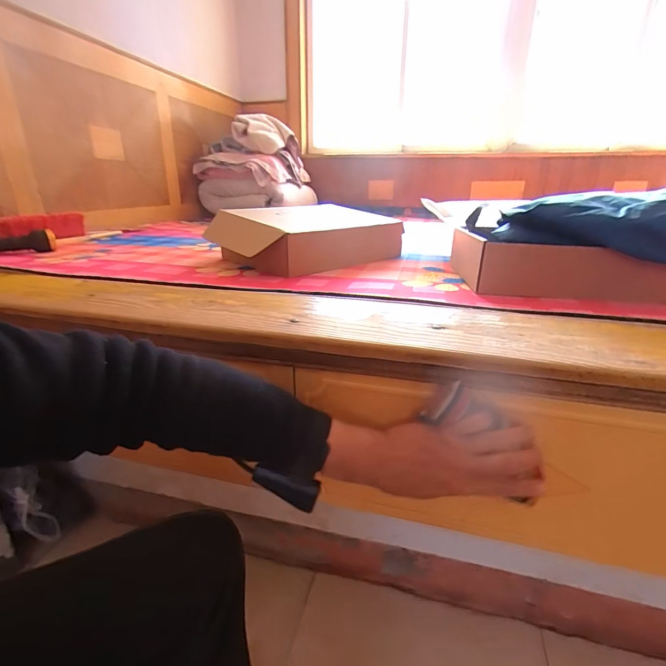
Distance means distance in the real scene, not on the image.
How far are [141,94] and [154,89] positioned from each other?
69 mm

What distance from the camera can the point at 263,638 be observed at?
0.776 m

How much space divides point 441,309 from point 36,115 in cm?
133.0

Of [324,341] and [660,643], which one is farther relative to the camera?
[660,643]

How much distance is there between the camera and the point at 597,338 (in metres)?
0.413

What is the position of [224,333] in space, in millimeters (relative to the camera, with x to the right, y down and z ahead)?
(-126, 0, 443)

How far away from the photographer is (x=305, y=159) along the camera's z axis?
214.7 cm

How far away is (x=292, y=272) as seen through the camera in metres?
0.801

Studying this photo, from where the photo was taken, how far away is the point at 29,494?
0.880 meters

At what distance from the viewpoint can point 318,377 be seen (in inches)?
17.59

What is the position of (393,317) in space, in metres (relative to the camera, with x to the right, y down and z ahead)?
(0.079, -0.021, 0.498)

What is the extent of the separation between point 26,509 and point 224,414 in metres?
0.858

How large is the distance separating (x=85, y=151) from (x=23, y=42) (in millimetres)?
293

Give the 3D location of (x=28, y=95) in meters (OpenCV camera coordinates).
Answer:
(-0.865, -0.677, 1.084)

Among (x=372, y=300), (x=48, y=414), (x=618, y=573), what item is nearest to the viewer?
(x=48, y=414)

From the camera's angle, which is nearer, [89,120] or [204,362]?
[204,362]

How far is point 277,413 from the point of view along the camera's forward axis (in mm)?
372

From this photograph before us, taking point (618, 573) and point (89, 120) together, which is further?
point (89, 120)

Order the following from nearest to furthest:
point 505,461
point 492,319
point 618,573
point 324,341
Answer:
1. point 505,461
2. point 324,341
3. point 492,319
4. point 618,573

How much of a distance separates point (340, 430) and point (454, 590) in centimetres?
71.4

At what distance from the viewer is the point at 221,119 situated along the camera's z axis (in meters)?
1.921

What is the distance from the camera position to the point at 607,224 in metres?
0.563

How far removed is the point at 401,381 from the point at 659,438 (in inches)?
9.90
